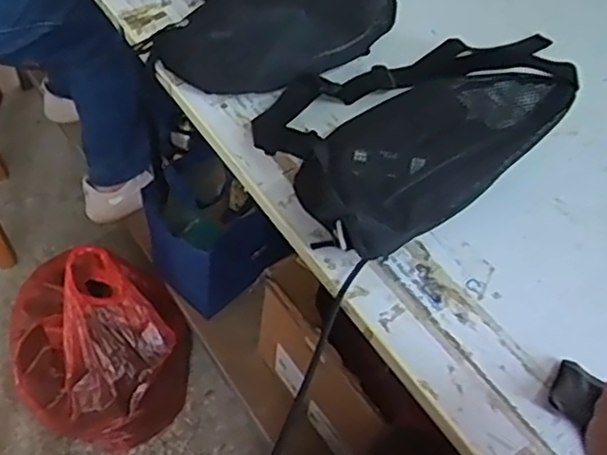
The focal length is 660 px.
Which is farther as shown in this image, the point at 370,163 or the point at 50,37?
the point at 50,37

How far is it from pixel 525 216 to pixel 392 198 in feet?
0.55

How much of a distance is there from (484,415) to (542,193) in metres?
0.24

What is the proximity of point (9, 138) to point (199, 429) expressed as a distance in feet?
3.00

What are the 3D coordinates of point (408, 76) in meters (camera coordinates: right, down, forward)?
(0.111, -0.161, 0.724)

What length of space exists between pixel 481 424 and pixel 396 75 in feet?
1.23

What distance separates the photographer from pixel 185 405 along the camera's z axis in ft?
4.23

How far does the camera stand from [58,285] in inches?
44.88

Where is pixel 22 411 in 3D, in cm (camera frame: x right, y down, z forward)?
(-54.3, 35.6, 123.7)

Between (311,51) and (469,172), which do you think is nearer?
(469,172)

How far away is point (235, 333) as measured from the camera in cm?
118.2

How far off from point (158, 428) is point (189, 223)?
0.39 metres

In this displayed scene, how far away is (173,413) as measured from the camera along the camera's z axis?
1247mm

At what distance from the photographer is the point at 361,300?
585mm

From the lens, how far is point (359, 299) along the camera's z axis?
586mm

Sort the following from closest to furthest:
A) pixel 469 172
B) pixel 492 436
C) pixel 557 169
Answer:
pixel 492 436 < pixel 469 172 < pixel 557 169

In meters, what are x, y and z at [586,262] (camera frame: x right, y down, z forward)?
(0.257, 0.032, 0.639)

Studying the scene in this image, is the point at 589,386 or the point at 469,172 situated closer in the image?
the point at 589,386

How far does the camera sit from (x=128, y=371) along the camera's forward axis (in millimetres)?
1130

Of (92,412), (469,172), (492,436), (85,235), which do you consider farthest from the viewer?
(85,235)

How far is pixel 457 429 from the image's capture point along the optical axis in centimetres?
52.8

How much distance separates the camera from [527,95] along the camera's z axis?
2.194ft

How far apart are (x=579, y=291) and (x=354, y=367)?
0.33 meters
